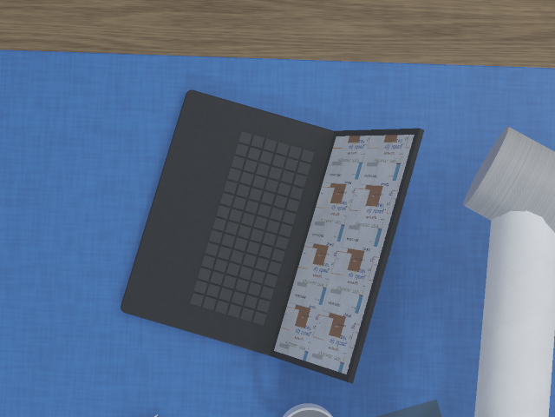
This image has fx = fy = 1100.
What's the z-distance of pixel (176, 104) from the camera?

5.4 ft

Give the 3D distance separating pixel (214, 38) and the laptop at (271, 232).

3.1 ft

What depth would a depth sensor at the camera report for the laptop at (271, 232)?

5.2 ft

Say which is more distant from the camera: pixel (214, 38) or pixel (341, 219).

Pixel (214, 38)

Need depth of pixel (474, 248) from the camera.

5.3 ft

What is the Euclidean distance between pixel (474, 248) and pixel (341, 219)?

0.7 ft

how far apart pixel (154, 405) and pixel (191, 324)

0.4 ft

Please estimate how far pixel (176, 104) lies from pixel (357, 237).

1.2 ft

